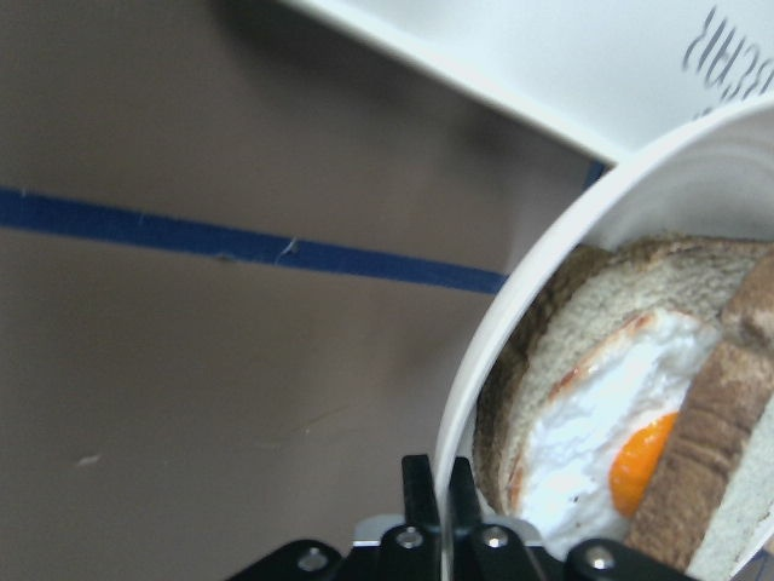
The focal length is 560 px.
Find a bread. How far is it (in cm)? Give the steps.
Position in the image: (692, 275)
Opposite edges: (474, 439), (705, 238)
Span in the image = sqrt((705 - 474)**2 + (439 - 238)**2) = 306 px
Real span ~ 9.6 cm
Distance = focal length * real span / span in the image = 560 * 9.6 / 306 = 17.6 cm
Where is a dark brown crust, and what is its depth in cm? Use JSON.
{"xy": [729, 393], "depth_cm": 17.1}
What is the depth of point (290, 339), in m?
0.203
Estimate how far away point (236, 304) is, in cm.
18.8
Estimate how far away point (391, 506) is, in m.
0.255
